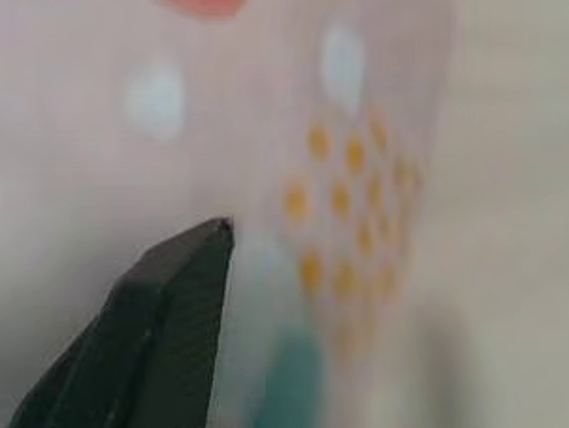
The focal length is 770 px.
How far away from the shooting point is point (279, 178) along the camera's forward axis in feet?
0.55

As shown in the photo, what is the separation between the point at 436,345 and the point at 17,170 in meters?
0.17

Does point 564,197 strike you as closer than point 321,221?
No

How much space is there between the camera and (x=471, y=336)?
0.26 meters

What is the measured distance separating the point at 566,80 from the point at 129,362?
0.948 ft

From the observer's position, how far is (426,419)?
0.812 feet

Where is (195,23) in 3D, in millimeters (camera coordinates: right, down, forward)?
(-19, -41, 163)

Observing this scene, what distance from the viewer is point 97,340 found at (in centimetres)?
8.2

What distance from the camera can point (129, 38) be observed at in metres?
0.15

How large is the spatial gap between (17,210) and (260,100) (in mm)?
60

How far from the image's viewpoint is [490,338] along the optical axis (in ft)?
0.86

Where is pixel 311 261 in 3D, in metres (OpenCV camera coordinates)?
(0.007, 0.010, 0.173)

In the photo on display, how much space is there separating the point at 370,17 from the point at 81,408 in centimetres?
15.4

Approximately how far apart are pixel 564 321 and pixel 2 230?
0.669 ft

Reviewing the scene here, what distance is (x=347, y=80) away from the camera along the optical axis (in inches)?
7.63

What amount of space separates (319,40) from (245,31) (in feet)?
0.07

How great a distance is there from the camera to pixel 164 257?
0.10 metres

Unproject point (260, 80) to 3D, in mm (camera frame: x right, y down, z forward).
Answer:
(-5, -30, 170)

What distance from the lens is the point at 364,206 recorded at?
0.649ft

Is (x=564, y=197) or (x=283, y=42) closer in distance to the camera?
(x=283, y=42)
